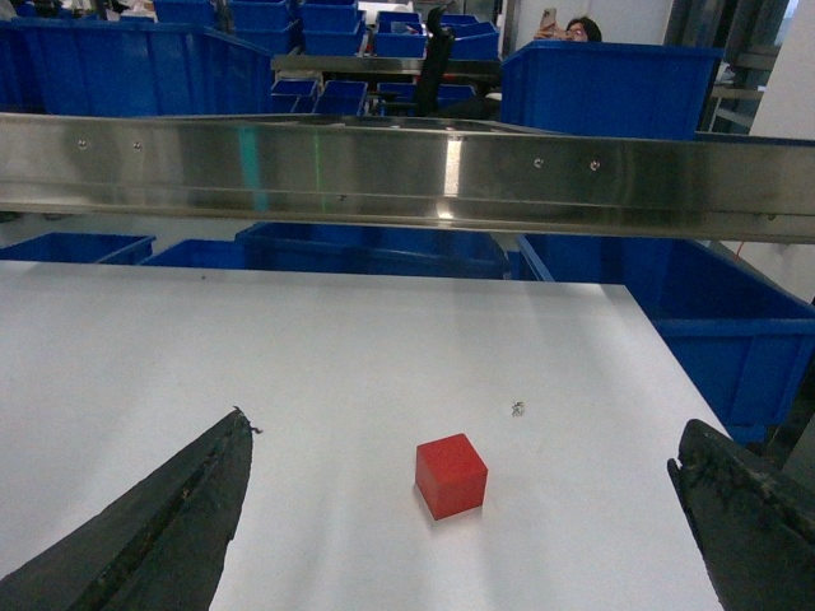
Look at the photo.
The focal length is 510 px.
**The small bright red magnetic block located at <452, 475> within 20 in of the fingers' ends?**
Yes

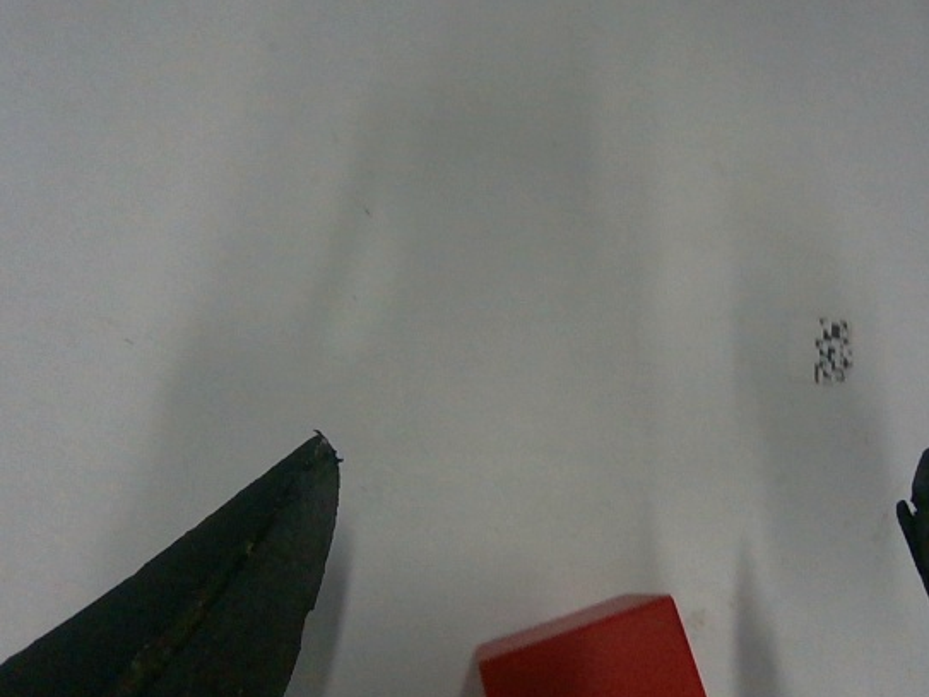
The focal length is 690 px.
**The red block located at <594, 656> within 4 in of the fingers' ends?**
Yes

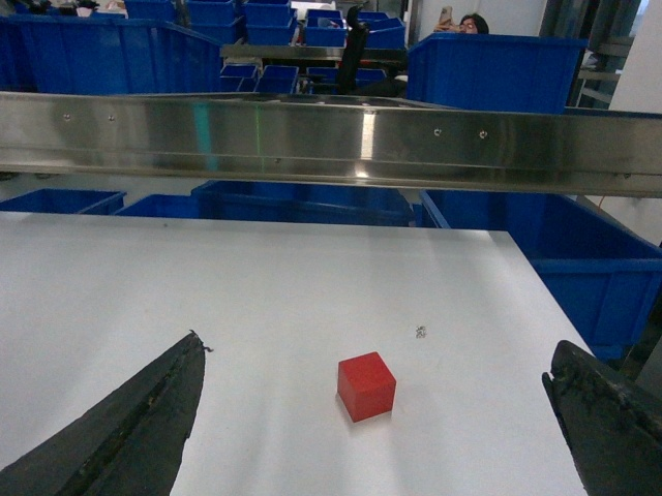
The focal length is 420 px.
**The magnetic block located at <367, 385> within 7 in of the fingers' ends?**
No

